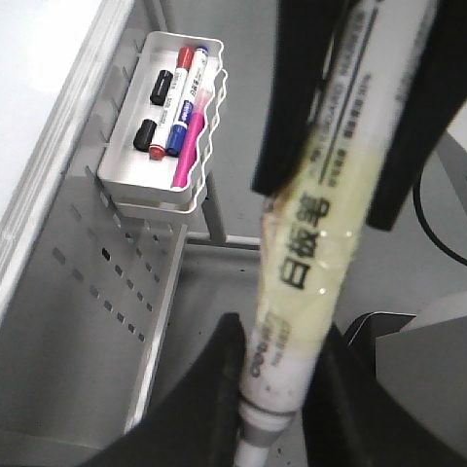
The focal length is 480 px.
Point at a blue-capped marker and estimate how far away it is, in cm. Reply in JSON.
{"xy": [199, 62], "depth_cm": 53.9}
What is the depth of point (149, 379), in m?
0.610
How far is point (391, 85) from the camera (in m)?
0.088
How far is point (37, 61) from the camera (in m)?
0.295
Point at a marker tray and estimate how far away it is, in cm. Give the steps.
Location: (136, 180)
Endpoints: (119, 117), (211, 135)
Size in pixels = sqrt((211 - 119)**2 + (135 - 117)**2) = 94 px
Real size ~ 9.5 cm
Depth = focal length * real size / size in pixels = 480 * 9.5 / 94 = 48.5 cm
